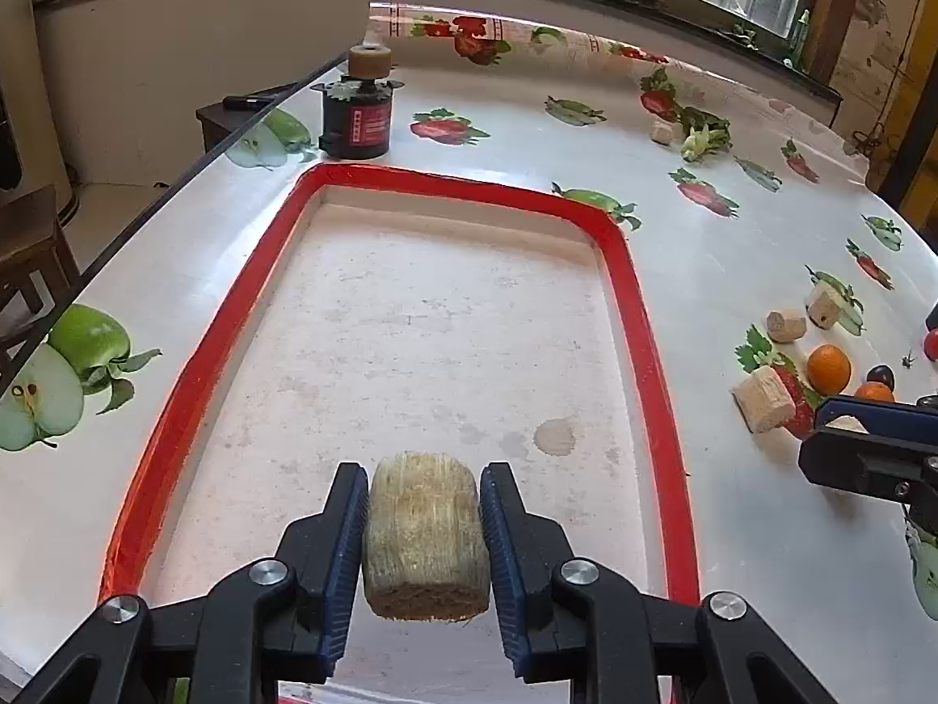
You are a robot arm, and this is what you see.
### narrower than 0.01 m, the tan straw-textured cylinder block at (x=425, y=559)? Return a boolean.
false

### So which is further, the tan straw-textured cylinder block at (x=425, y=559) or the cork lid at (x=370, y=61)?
the cork lid

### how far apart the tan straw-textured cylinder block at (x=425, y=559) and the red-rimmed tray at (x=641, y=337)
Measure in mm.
about 192 mm

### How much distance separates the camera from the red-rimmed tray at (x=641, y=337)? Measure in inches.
about 9.5 in

